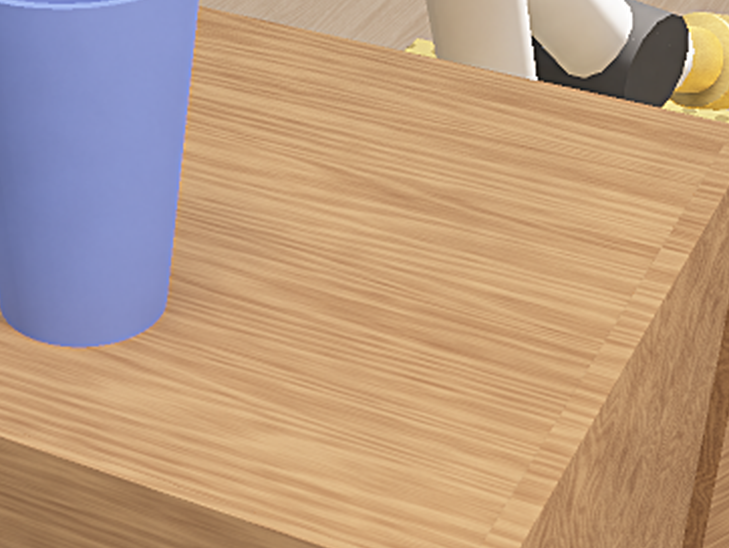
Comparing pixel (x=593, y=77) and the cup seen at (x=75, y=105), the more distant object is pixel (x=593, y=77).
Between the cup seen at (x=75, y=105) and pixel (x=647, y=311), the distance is 0.190 meters.
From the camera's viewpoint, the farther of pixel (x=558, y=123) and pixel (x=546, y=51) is pixel (x=546, y=51).
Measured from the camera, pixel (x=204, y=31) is 0.722 meters away.
